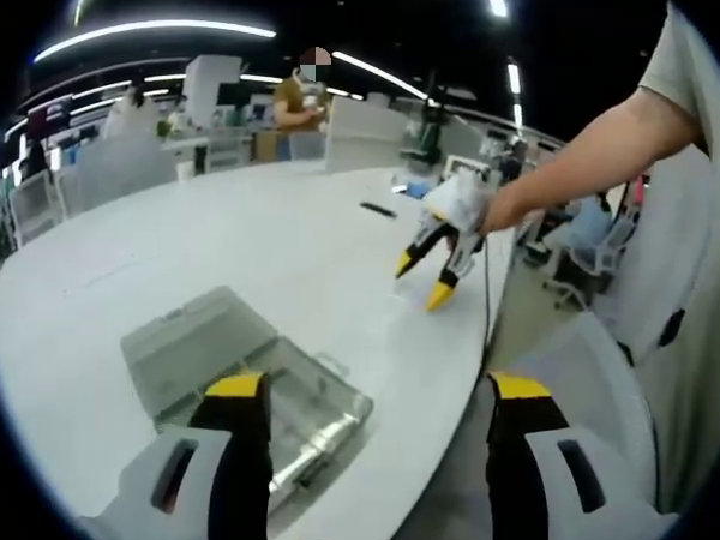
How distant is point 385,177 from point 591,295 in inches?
102.71

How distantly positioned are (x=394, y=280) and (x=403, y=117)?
143.1 cm

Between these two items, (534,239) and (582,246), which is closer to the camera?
(582,246)

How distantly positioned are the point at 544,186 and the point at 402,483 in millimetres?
377

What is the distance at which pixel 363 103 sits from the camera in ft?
3.56

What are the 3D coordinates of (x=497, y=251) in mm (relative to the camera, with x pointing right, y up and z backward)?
(386, 53, -645)

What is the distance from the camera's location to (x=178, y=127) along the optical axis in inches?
98.33

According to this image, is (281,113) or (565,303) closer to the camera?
(281,113)

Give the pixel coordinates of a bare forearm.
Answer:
[580, 157]

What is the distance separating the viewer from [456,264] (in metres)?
0.34

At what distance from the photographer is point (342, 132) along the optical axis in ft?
3.53

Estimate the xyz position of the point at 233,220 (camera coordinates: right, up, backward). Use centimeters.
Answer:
(-30.6, 11.9, -55.4)

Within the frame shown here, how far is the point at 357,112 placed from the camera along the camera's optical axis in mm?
1083

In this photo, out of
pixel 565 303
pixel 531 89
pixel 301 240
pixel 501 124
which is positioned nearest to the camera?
pixel 301 240

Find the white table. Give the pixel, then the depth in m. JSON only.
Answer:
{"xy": [220, 241], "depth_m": 0.462}

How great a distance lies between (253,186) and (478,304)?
0.79 metres

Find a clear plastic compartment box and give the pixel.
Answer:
[304,415]

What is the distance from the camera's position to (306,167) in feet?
3.92

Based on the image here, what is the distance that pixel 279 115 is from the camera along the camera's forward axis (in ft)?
4.24

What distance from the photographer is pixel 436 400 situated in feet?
0.81
